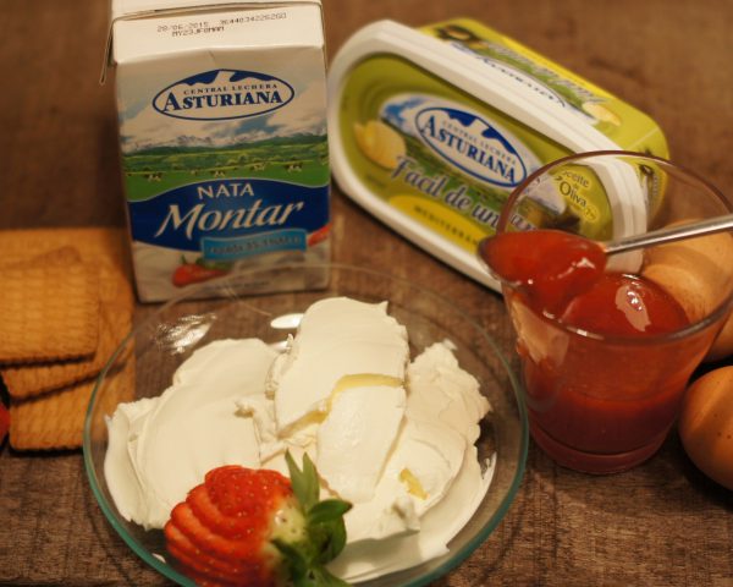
the cream cheese in bowl at 318,415 broader than 5.7 in
no
how long the red strawberry sauce at 599,362 in real life
No need to be exact. Reply in plain English.
Based on the photo, the length of the red strawberry sauce at 599,362 is estimated at 3 in.
For this image, determine the depth of the butter tub at 468,133. No need to be exact. Reply in plain English.
In this image, the depth of the butter tub at 468,133 is roughly 19 in.
How much is the width of the red strawberry sauce at 599,362? No need to be exact. Reply in plain English.
The real-world width of the red strawberry sauce at 599,362 is close to 2 in.
Straight-line distance, the red strawberry sauce at 599,362 to the cream cheese in bowl at 318,415? No need to be exact. Reply in plain English.
The straight-line distance between the red strawberry sauce at 599,362 and the cream cheese in bowl at 318,415 is 3 in.
